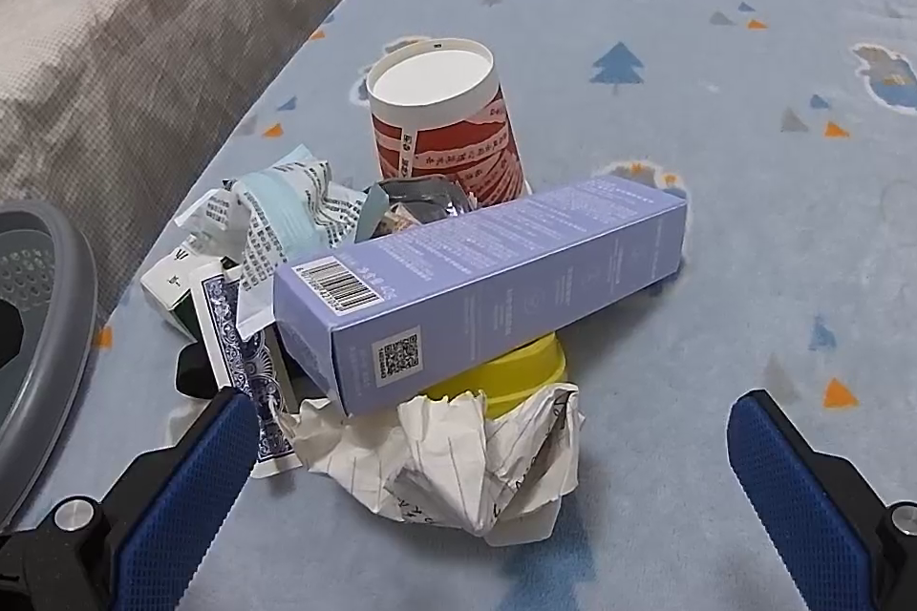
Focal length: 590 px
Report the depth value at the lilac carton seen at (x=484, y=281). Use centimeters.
~16.6 centimeters

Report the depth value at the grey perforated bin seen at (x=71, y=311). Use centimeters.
~23.7 centimeters

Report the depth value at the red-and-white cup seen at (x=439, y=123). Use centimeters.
~21.9 centimeters

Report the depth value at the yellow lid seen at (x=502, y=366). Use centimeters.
~17.8 centimeters

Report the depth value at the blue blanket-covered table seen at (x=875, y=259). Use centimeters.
~23.3 centimeters

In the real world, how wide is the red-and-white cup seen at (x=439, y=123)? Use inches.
~2.1 inches

